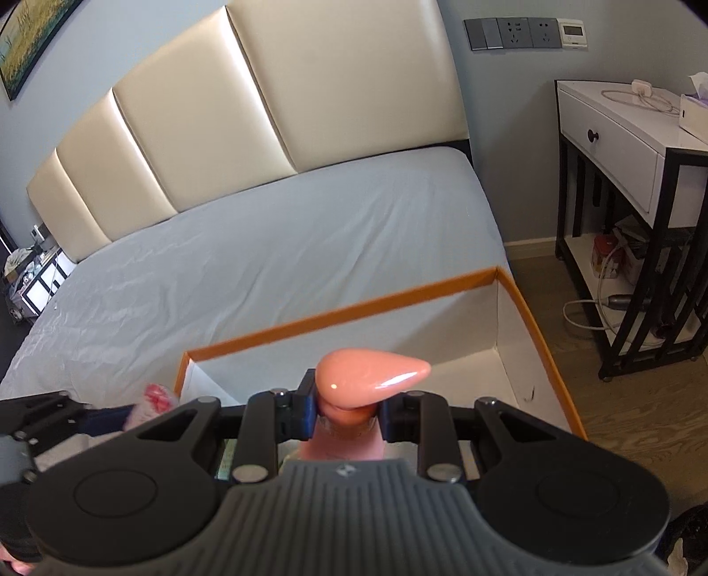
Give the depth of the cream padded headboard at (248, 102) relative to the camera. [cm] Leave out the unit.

72.8

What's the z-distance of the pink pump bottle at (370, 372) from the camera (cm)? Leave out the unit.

10.2

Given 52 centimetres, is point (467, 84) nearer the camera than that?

No

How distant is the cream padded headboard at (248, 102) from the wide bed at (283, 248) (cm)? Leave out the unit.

45.0

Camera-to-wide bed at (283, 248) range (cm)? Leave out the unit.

61.1

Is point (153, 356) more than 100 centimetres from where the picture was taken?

No

